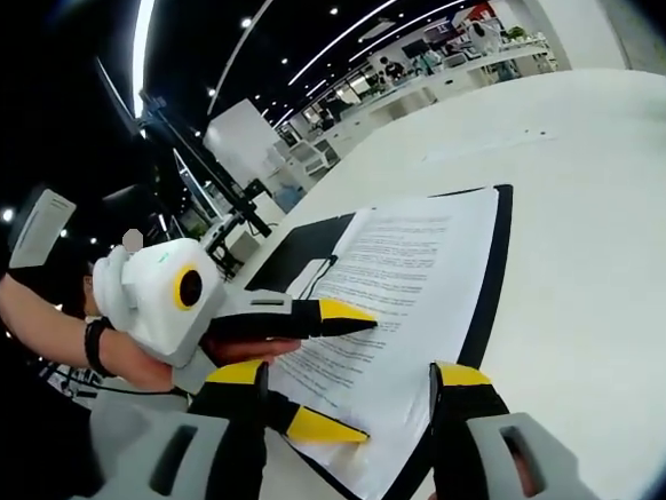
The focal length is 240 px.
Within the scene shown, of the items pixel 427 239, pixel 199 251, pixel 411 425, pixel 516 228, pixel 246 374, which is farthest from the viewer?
pixel 427 239

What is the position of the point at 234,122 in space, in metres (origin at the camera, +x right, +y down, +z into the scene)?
(-1.978, -2.530, 4.050)

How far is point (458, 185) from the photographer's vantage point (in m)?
0.276

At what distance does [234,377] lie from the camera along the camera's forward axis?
8.5 centimetres

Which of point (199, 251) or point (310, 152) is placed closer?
point (199, 251)

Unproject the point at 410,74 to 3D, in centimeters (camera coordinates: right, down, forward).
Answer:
(164.0, -392.1, 414.4)

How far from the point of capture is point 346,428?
11.6 centimetres

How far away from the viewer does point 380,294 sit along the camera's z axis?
0.216 meters

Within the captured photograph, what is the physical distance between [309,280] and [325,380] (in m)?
0.169

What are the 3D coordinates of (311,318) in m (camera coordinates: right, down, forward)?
(-0.016, 0.052, 0.177)

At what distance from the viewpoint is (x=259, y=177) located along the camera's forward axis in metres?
4.208

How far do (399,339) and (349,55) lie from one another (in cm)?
633.6

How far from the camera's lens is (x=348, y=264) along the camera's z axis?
0.290m

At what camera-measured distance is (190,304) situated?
0.126 meters

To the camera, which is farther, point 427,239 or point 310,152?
point 310,152

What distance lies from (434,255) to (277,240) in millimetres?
472

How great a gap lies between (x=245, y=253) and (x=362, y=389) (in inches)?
76.62

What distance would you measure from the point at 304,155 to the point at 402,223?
333.6 centimetres

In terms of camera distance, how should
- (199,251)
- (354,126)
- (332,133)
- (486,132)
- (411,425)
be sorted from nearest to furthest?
(411,425), (199,251), (486,132), (354,126), (332,133)

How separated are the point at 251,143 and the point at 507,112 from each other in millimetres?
4620

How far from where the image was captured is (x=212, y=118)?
12.915ft

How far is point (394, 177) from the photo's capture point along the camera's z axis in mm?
433

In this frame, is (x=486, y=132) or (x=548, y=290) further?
(x=486, y=132)
